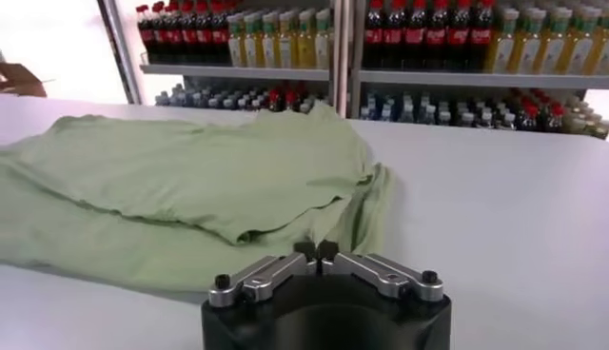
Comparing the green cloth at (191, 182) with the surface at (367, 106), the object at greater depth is the surface at (367, 106).
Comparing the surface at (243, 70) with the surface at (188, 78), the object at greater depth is the surface at (188, 78).
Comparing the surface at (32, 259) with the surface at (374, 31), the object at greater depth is the surface at (374, 31).
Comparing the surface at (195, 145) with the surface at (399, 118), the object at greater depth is the surface at (399, 118).
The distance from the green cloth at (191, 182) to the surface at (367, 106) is 1.05 meters.
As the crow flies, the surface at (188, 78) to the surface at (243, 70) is 0.53 meters.
